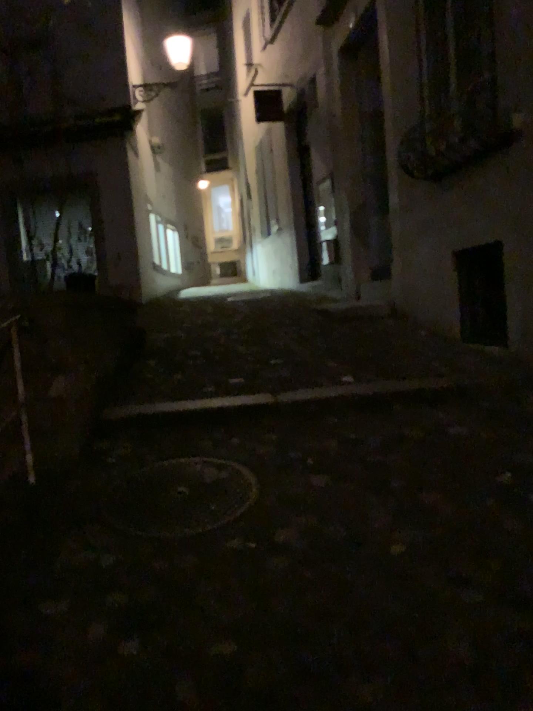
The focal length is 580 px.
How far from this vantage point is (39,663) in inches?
65.2

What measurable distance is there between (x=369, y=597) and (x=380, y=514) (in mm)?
522

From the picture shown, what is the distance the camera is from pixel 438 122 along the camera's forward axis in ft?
12.9

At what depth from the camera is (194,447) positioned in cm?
305

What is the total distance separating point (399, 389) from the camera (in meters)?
3.65

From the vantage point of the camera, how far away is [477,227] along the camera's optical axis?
4262 mm

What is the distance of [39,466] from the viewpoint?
278cm

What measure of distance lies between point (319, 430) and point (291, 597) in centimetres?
136

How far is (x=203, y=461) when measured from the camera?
2.89 meters

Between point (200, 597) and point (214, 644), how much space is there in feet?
0.72

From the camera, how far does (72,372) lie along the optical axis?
2982 mm

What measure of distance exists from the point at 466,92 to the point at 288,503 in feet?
9.69

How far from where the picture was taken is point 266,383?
391 centimetres

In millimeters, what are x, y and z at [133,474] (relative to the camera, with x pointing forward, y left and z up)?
(2787, 635, -612)

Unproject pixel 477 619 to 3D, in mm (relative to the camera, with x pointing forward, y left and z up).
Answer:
(1774, -650, -831)

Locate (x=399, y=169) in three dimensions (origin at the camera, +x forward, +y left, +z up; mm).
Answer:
(4801, -1114, 1477)

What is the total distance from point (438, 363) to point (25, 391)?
8.91ft
